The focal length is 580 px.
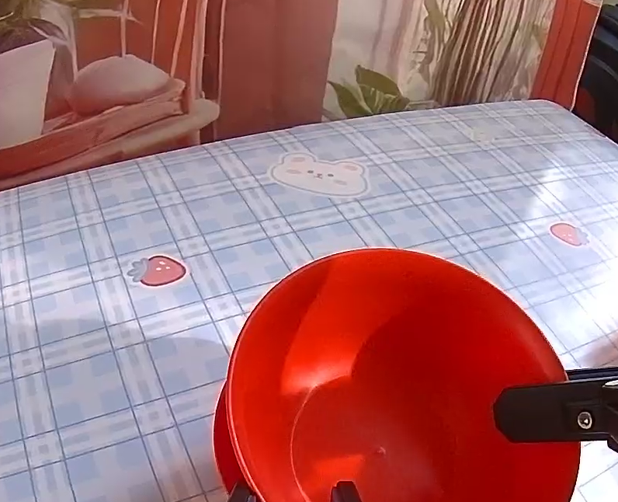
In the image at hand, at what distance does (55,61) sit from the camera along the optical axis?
436 mm

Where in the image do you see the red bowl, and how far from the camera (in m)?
(404, 399), 0.216 m

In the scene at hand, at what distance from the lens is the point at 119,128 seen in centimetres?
50.7

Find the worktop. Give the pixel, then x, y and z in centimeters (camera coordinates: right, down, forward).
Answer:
(8,345), at (-15.3, 4.3, 26.5)

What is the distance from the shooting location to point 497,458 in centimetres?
19.5

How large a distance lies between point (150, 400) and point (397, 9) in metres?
0.48

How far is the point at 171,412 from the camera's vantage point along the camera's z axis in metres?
0.25

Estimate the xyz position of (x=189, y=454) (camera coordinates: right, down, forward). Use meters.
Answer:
(-0.051, 0.085, 0.232)

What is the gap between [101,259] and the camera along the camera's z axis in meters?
0.32

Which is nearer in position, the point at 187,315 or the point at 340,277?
the point at 340,277

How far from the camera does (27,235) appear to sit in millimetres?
331

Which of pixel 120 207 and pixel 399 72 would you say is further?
pixel 399 72

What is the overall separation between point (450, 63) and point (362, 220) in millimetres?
367

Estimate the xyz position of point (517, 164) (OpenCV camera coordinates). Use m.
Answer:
(0.169, -0.075, 0.453)

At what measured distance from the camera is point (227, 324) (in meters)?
0.29

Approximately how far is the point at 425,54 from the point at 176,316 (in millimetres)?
461

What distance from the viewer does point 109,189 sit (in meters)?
0.38

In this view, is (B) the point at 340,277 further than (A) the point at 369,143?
No

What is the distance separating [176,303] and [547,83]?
2.034 feet
